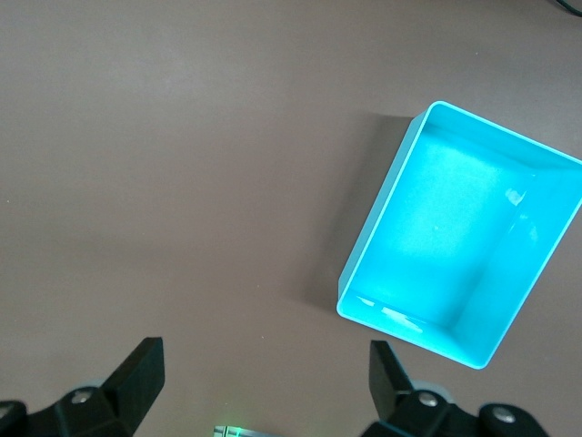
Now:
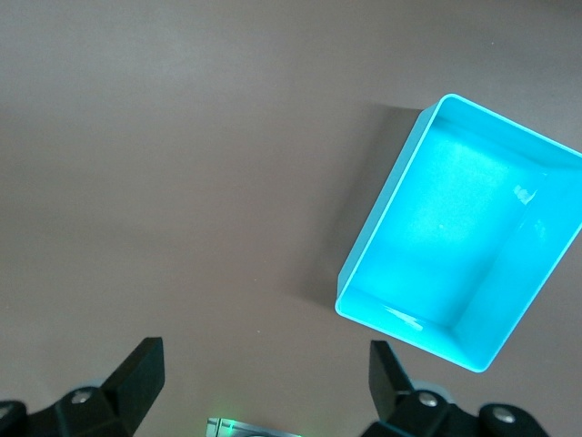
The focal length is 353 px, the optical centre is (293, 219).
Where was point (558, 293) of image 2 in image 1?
[553, 290]
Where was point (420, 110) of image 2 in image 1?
[411, 118]
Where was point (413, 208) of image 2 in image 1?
[408, 212]
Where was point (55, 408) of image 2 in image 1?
on the gripper
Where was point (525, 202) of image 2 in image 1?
[515, 203]
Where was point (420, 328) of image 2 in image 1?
[420, 329]
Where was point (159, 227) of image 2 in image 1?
[163, 237]
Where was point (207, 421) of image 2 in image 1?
[214, 430]
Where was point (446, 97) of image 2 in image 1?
[434, 105]
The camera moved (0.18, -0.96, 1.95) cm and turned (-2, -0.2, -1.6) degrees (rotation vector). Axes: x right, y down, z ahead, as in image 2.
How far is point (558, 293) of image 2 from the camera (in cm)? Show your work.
In image 1: (553, 290)
Lens distortion: small
Corrected for the turn = (553, 290) rotated by (2, 0.2, 1.6) degrees = (551, 285)
Parallax in y = 285 - 293 = -8 px, too small to triangulate
Depth ~ 57.5 cm
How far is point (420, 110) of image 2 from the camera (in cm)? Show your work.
In image 1: (411, 118)
Lens distortion: small
Corrected for the turn = (411, 118) rotated by (2, 0.2, 1.6) degrees = (417, 108)
Parallax in x = 417 - 420 = -3 px, too small to triangulate
Depth ~ 52.3 cm
